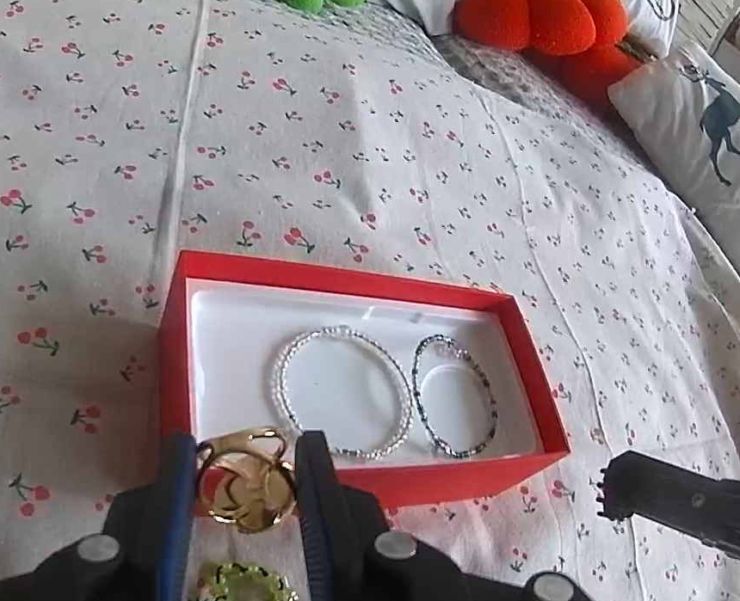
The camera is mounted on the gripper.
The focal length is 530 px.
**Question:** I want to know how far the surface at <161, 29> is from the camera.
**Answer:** 0.337 m

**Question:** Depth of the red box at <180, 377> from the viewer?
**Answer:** 0.175 m

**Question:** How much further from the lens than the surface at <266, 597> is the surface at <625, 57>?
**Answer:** 0.608 m

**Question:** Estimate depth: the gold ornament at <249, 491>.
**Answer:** 0.117 m

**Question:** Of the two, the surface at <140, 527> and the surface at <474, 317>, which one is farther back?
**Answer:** the surface at <474, 317>

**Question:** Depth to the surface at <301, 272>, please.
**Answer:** 0.226 m

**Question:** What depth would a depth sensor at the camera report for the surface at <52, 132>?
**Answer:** 0.269 m

